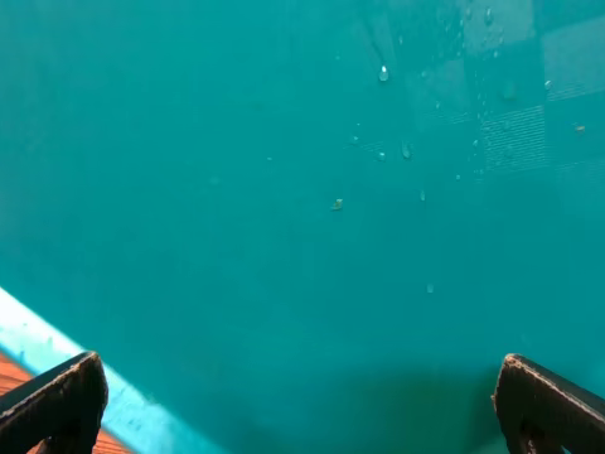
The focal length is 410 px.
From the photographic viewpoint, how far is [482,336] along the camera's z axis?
10.5cm

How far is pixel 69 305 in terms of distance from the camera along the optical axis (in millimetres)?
141

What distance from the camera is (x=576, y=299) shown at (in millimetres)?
98

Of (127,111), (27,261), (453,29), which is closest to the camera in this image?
(453,29)

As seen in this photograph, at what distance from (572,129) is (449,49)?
31 mm

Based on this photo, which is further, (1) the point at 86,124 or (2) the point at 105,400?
(1) the point at 86,124

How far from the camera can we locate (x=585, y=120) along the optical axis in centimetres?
8.6

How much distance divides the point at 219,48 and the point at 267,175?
0.110 ft

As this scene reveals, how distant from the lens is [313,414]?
0.127m

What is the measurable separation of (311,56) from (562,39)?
53 millimetres

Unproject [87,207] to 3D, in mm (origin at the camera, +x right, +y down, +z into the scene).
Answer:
(-67, -6, 127)

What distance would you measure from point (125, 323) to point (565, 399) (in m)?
0.124

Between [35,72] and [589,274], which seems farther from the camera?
[35,72]

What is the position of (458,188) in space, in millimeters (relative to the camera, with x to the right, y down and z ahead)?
(37, -9, 96)

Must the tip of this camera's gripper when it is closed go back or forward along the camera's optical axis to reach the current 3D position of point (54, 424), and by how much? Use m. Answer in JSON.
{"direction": "back", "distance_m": 0.018}

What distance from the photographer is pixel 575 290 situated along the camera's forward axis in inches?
3.83

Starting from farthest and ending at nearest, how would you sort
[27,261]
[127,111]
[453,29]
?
[27,261] → [127,111] → [453,29]

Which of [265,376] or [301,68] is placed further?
[265,376]

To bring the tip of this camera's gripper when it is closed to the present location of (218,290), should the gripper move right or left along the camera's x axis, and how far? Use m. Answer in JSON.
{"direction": "left", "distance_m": 0.024}

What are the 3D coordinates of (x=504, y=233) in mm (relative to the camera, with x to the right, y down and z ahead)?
(48, 2, 97)

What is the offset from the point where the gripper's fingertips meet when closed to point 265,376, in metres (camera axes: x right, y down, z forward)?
(-0.011, 0.012, 0.032)

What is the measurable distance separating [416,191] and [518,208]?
0.023m

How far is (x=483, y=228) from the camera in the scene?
98mm

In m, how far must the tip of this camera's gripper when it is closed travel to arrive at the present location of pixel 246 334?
0.033

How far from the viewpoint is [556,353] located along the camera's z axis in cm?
10.3

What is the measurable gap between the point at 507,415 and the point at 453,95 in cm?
7.3

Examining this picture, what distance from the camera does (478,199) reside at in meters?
0.096
